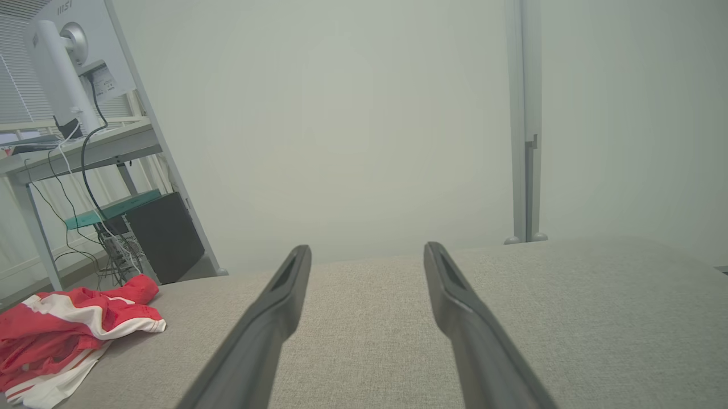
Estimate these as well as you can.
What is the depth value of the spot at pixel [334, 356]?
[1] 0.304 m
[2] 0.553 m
[1]
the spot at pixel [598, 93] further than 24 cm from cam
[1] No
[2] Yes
[2]
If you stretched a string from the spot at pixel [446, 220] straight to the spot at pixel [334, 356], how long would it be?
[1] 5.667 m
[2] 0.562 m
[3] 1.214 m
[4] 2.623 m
[2]
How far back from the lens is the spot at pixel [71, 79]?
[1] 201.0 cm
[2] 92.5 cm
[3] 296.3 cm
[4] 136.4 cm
[2]
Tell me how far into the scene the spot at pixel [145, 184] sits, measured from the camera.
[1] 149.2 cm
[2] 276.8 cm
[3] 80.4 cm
[2]
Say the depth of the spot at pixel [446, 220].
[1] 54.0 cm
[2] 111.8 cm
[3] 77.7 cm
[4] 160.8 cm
[3]
